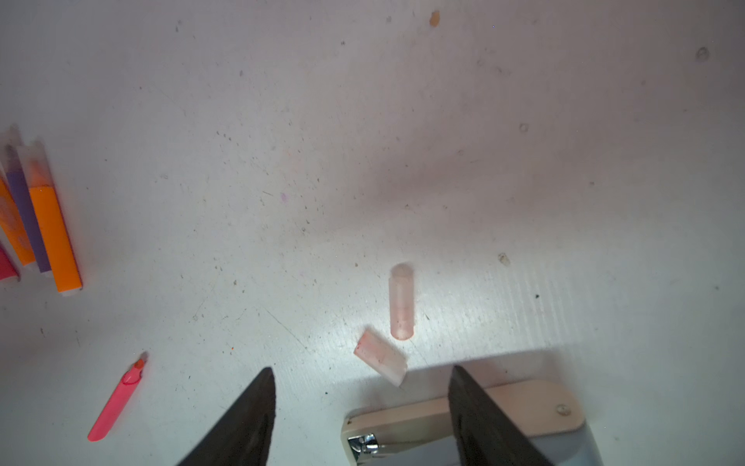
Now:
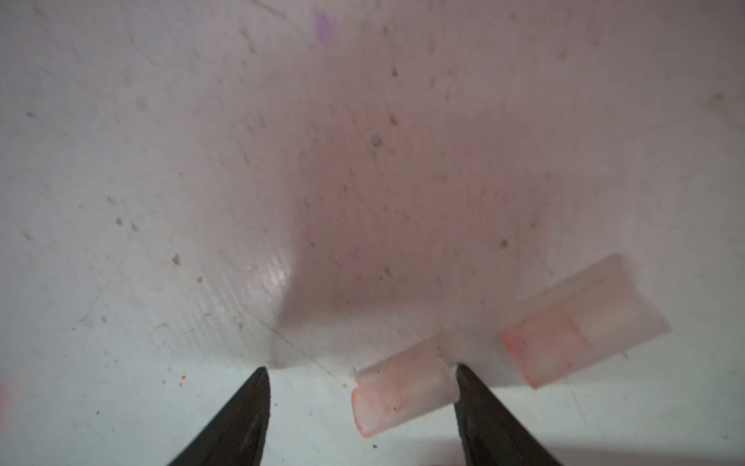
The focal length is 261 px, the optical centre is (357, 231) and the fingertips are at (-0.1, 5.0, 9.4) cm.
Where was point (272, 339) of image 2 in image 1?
[272, 321]
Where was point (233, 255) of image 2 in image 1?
[256, 278]
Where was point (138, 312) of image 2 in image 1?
[217, 310]
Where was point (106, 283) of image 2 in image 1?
[206, 296]
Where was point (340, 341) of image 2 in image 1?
[301, 320]
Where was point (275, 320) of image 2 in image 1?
[272, 310]
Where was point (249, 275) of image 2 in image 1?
[262, 287]
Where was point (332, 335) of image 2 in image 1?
[297, 316]
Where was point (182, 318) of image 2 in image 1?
[235, 312]
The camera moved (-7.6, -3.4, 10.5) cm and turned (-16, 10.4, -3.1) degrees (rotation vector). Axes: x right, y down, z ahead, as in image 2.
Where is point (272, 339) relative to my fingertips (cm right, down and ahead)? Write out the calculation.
In image 1: (272, 321)
Lens distortion: small
Corrected for the turn = (272, 321) rotated by (16, -10.4, 3.1) degrees = (219, 242)
Parallax in y = 242 - 339 = -97 px
Pixels from centre = 242 - 231 = 11 px
Depth = (focal length · move down - pixels from centre · move ahead) / parallax = (261 · (-3.4) - 11 · 10.5) / (-97) = (-887.4 - 115.5) / (-97) = -1002.9 / (-97) = 10.3 cm
Right of the camera ≈ -3.3 cm
Down from the camera ≈ 4.0 cm
From the fingertips = (right, down, depth) - fingertips = (-3.3, 4.0, 10.3) - (-0.1, 5.0, 9.4) = (-3.2, -1.0, 0.9) cm
Between the fingers? maybe
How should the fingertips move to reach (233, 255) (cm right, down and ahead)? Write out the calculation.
In image 1: (256, 278)
Lens distortion: small, but non-square pixels can throw off triangulation
Depth by eye ≈ 8.5 cm
Right of the camera = (x - centre x) · depth / focal length = (233 - 357) · 8.5 / 261 = -4.0 cm
Down from the camera = (y - centre y) · depth / focal length = (255 - 231) · 8.5 / 261 = 0.8 cm
From the fingertips = (right, down, depth) - fingertips = (-4.0, 0.8, 8.5) - (-0.1, 5.0, 9.4) = (-3.9, -4.2, -0.9) cm
Between the fingers? no
